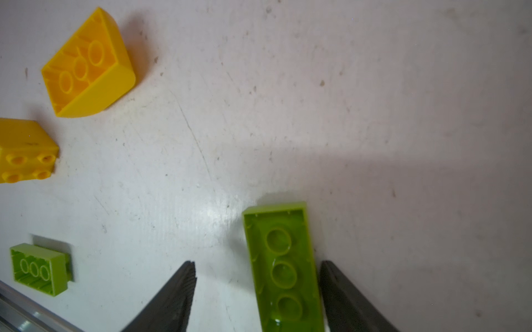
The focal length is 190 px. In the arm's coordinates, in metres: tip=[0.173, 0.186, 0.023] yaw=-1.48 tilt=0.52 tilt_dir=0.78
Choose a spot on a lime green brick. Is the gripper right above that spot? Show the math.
Lime green brick: pixel (280, 268)
Spot straight below the gripper: (253, 271)
Offset right in the picture ≈ 0.013 m
Offset up in the picture ≈ 0.003 m
Picture right, in the arm's axes = (cos(yaw), sin(yaw)) = (cos(-1.48), sin(-1.48)) = (0.091, -0.996)
Picture up, in the arm's axes = (-sin(yaw), cos(yaw)) = (0.996, 0.091)
Move = offset right × picture right + offset up × picture up = 0.013 × (0.091, -0.996) + 0.003 × (0.996, 0.091) = (0.004, -0.013) m
Goal = tip + move = (0.173, 0.186) + (0.004, -0.013) = (0.177, 0.173) m
Distance to move = √(0.004² + (-0.013)²) = 0.014 m
Lined up (within 0.02 m)? 0.014 < 0.02, so yes
